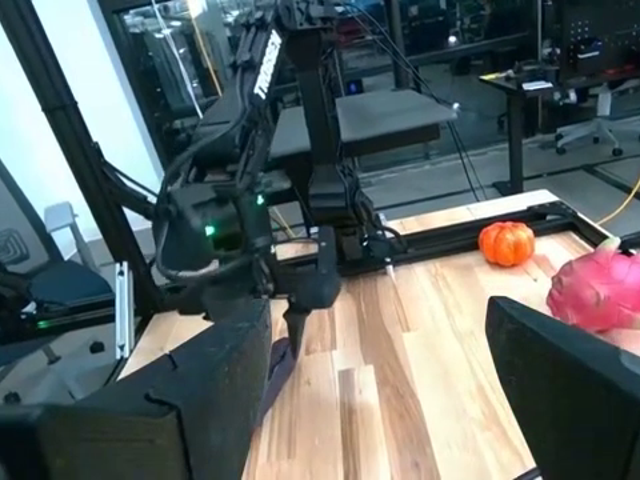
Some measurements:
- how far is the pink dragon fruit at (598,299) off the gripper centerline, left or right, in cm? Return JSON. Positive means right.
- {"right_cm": 26.0}
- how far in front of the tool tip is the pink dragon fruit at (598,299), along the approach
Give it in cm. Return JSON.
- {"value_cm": 31.2}
